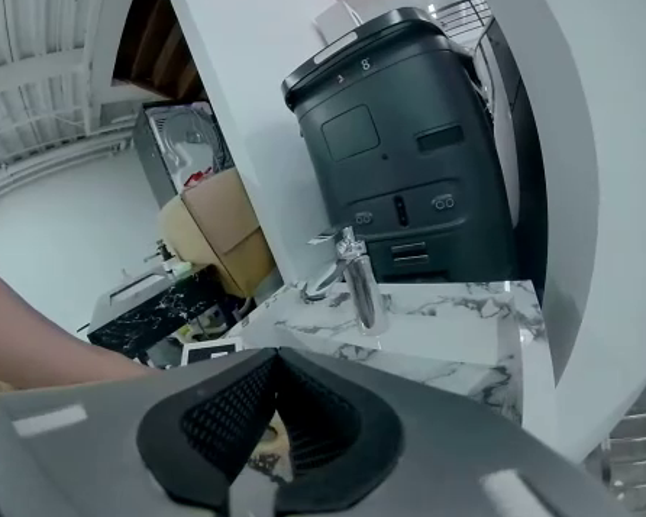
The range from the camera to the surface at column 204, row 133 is 141 centimeters.
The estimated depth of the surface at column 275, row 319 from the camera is 44 centimeters.
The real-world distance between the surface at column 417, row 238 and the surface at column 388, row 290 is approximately 32 centimeters.
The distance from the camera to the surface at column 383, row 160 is 56 centimeters.
